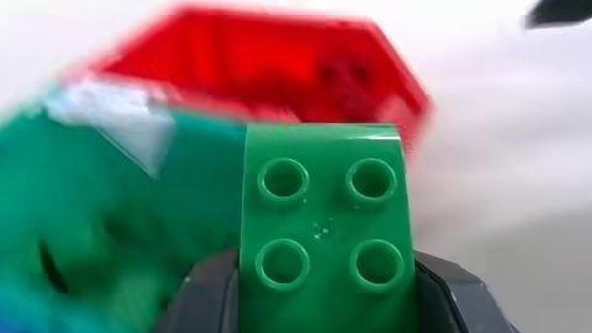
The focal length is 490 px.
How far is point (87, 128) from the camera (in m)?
0.23
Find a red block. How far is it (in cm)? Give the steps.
Position in the image: (246, 65)
Edges: (124, 43), (418, 86)
Size in the image = sqrt((418 - 124)^2 + (86 - 43)^2) = 297 px
Real size: about 18.3 cm
Distance = focal length * real size / size in the image = 490 * 18.3 / 297 = 30.2 cm
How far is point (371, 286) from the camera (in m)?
0.08
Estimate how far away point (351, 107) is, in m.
0.30
